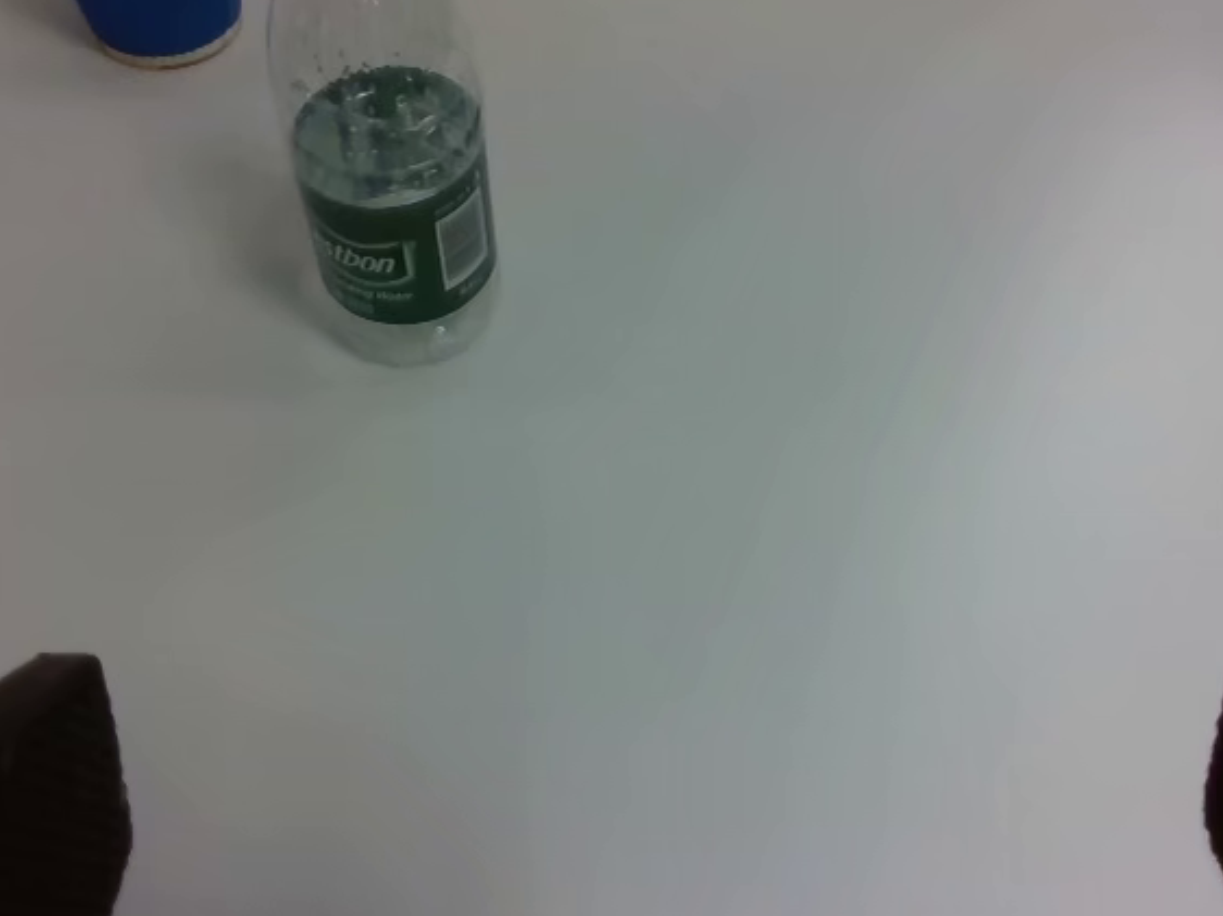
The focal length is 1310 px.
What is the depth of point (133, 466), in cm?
42.1
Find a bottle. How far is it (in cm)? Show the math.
Pixel: (377, 94)
Edges: (292, 148), (480, 109)
Size in pixels = sqrt((480 - 292)^2 + (148 - 109)^2) = 192 px
Real size ≈ 5.5 cm
Depth = focal length * real size / size in pixels = 1310 * 5.5 / 192 = 37.5 cm
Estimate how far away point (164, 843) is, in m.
0.350
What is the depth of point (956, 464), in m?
0.430
